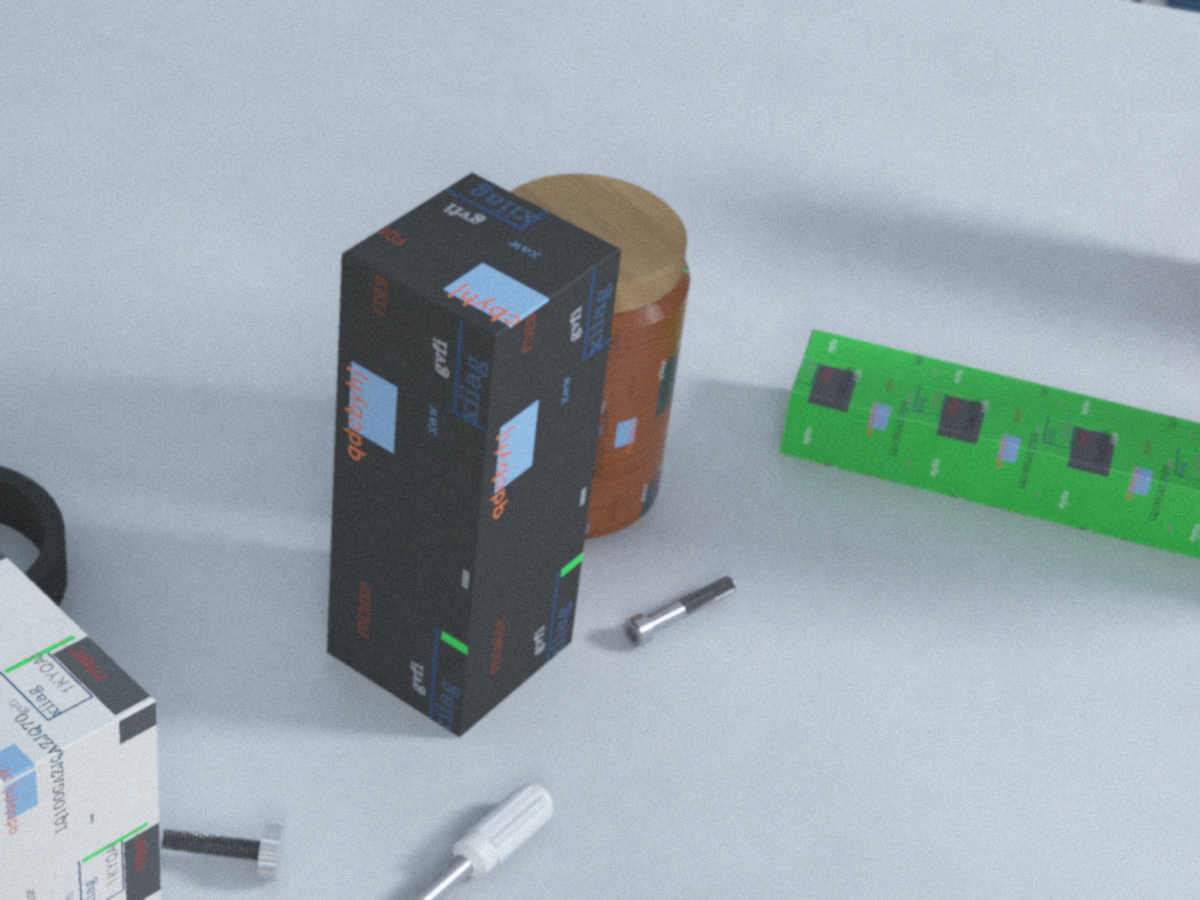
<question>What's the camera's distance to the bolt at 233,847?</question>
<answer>0.856 m</answer>
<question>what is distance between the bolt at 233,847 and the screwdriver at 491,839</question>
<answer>0.090 m</answer>
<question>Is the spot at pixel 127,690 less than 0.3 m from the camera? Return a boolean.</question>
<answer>false</answer>
